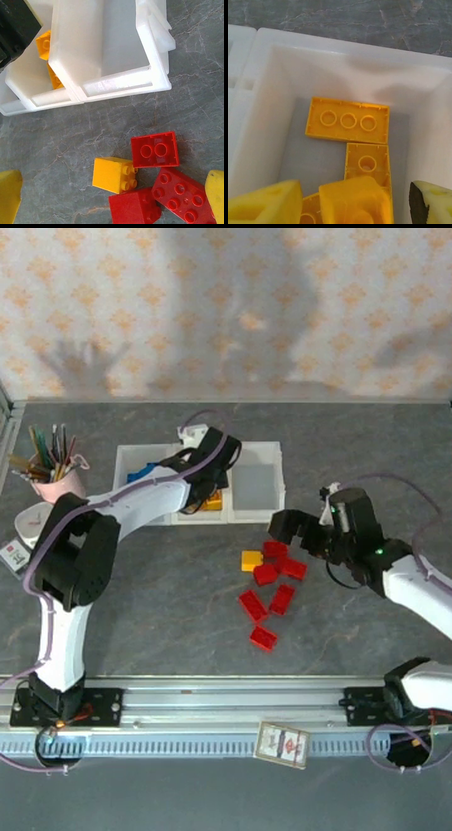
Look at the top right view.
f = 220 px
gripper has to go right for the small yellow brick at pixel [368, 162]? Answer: yes
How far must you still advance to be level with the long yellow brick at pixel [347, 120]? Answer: 0.084 m in the pointing direction.
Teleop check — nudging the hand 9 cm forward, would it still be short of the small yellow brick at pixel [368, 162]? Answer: no
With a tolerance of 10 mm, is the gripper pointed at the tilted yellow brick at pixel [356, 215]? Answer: no
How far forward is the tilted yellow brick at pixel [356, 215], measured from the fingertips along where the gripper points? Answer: 0.008 m more.
